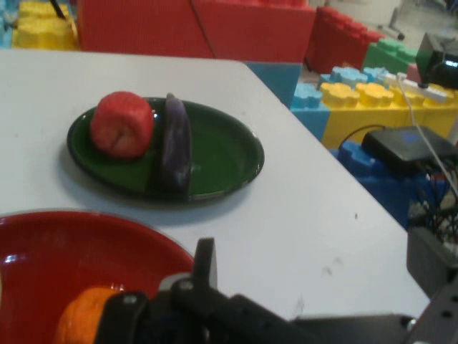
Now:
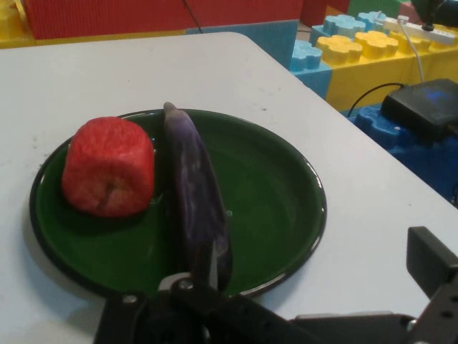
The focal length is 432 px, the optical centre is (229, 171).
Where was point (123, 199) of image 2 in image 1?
[127, 144]
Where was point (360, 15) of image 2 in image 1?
[365, 69]
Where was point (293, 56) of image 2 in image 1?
[296, 95]
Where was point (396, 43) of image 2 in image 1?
[392, 95]
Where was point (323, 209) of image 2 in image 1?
[259, 165]
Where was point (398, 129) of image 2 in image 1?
[373, 161]
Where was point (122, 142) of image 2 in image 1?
[132, 106]
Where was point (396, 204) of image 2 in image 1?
[321, 181]
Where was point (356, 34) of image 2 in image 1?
[357, 84]
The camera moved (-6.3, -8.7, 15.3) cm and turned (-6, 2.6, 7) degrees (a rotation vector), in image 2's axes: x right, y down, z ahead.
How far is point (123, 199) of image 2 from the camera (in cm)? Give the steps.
Match in image 1: (127, 144)
Lens distortion: small
With the camera's turn undone = (127, 144) rotated by (6, -2.6, -7) degrees = (99, 112)
Shift in y = 112 − 199 = -87 px
Pixels from centre = 112 − 171 = -59 px
Depth = (focal length × move down − pixels from centre × move ahead) ÷ shift = (432 × (-8.7) − (-59) × 15.3) ÷ (-87) = (-3758.4 − (-902.7)) ÷ (-87) = -2855.7 ÷ (-87) = 32.8 cm
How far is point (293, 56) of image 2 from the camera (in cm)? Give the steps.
Match in image 1: (296, 95)
Lens distortion: small
With the camera's turn undone = (296, 95) rotated by (6, -2.6, -7) degrees = (265, 41)
Shift in x = 265 − 293 = -28 px
Pixels from centre = 265 − 229 = 36 px
Depth = (focal length × move right − pixels from centre × move ahead) ÷ shift = (432 × (-6.3) − 36 × 15.3) ÷ (-28) = (-2721.6 − 550.8) ÷ (-28) = -3272.4 ÷ (-28) = 116.9 cm
